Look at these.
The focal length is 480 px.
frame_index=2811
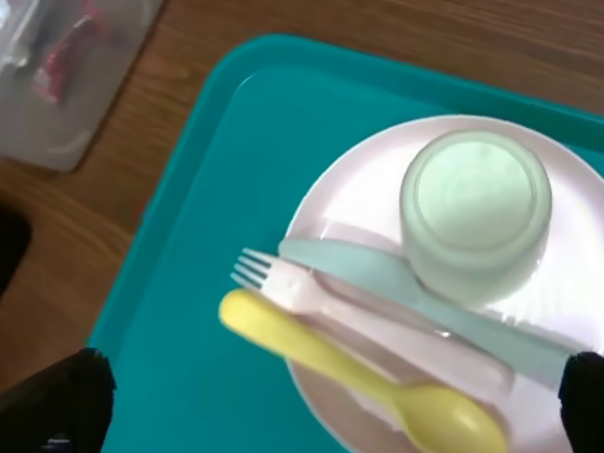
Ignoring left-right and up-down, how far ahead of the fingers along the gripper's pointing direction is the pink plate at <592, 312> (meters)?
The approach depth from the fingertips to the pink plate at <592, 312> is about 0.12 m.
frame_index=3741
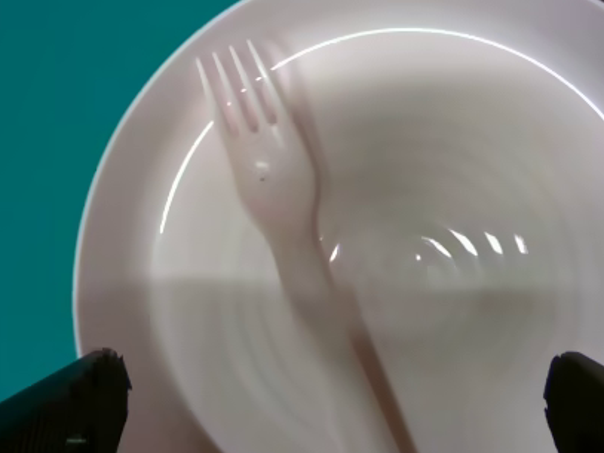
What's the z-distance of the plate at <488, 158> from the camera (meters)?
The range from the camera to the plate at <488, 158> is 0.15 m.
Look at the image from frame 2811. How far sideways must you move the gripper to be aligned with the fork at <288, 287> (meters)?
Measured left/right from the fingertips, the fork at <288, 287> sits 0.03 m left.
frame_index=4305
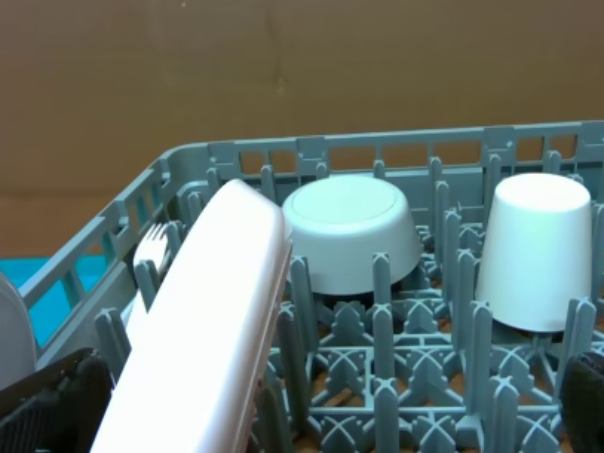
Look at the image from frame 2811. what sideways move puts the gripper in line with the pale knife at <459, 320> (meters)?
Measured sideways from the fingers, the position of the pale knife at <459, 320> is 0.06 m right.
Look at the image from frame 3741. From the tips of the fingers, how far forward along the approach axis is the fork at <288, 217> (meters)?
The remaining forward travel before the fingers are even with the fork at <288, 217> is 0.06 m.
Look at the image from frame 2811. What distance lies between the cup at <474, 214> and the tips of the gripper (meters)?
Distance from the claw tips to the cup at <474, 214> is estimated at 0.11 m.
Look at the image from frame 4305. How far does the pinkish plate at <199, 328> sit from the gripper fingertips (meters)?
The gap between the jaw tips and the pinkish plate at <199, 328> is about 0.03 m.
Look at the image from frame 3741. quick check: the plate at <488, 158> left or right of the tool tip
Relative to my fingers, the plate at <488, 158> is on my right.
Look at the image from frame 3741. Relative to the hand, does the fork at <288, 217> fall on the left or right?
Aligning the TCP with the fork at <288, 217> requires a shift to the left.
